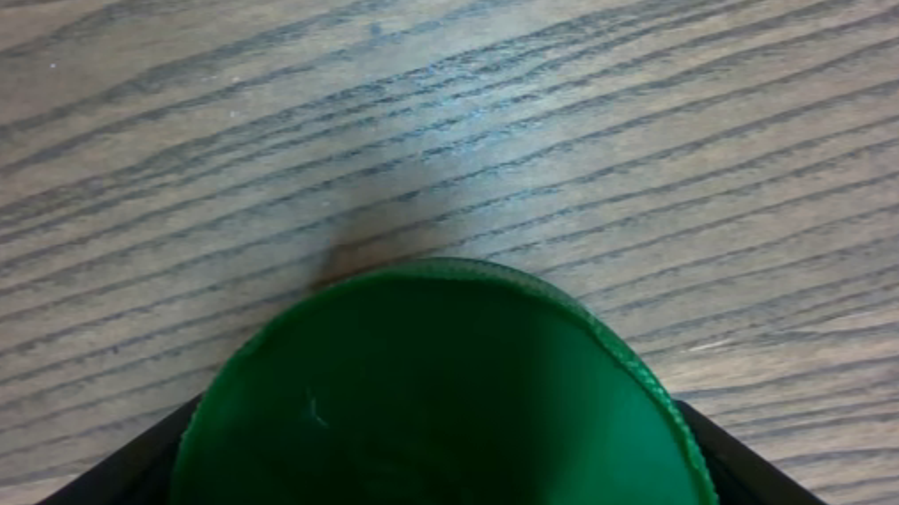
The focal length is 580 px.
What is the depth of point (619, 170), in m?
0.158
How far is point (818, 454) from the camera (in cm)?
16.2
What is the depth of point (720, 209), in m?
0.160
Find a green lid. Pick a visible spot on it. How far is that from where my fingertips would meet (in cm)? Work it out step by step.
Where the fingertips would meet: pixel (439, 429), depth ≈ 9.5 cm
Green lid: pixel (433, 410), depth ≈ 7.0 cm
Ahead = object depth - fingertip depth = 7.0 - 9.5 = -2.5 cm
Right of the fingertips ≈ -0.1 cm
Down from the fingertips ≈ -1.1 cm
Straight-line distance = sqrt(ahead^2 + right^2 + down^2) = sqrt((-2.5)^2 + (-0.1)^2 + (-1.1)^2) = 2.7 cm
